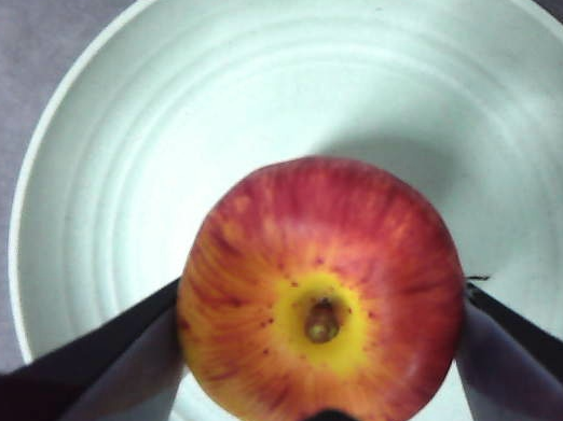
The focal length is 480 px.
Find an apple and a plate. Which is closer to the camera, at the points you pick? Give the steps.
Apple: pixel (320, 289), depth ≈ 9.8 cm
Plate: pixel (385, 54), depth ≈ 15.8 cm
Depths: 9.8 < 15.8
Closer: apple
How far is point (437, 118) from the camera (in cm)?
16.1
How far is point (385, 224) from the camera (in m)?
0.10
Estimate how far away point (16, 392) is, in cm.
6.3
